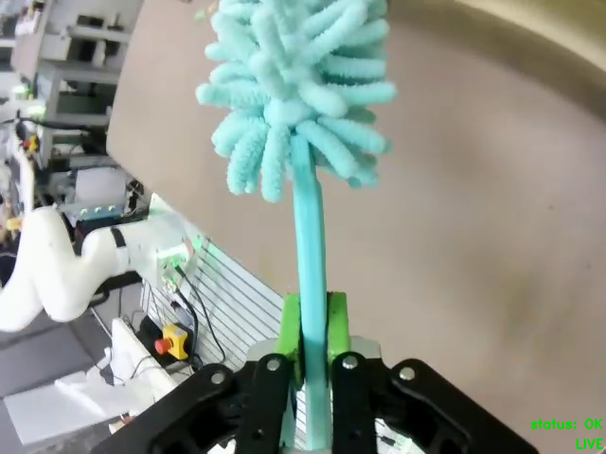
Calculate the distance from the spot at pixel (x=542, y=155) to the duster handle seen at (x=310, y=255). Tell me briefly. 12.8 inches or so.
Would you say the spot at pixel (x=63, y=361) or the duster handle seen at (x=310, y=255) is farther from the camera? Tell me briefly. The spot at pixel (x=63, y=361), by depth.
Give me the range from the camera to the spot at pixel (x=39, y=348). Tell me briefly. 118.4 inches, roughly.
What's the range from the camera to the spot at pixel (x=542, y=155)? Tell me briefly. Around 11.7 inches.
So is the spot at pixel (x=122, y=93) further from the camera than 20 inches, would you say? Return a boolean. true
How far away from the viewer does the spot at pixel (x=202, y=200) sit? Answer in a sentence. The camera is 23.1 inches from the spot at pixel (x=202, y=200).
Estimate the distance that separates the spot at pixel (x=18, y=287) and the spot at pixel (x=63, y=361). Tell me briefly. Around 139.7 inches.
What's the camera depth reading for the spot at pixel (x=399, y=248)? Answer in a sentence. It's roughly 16.0 inches from the lens.
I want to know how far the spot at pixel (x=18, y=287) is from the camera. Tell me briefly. 21.7 inches from the camera.
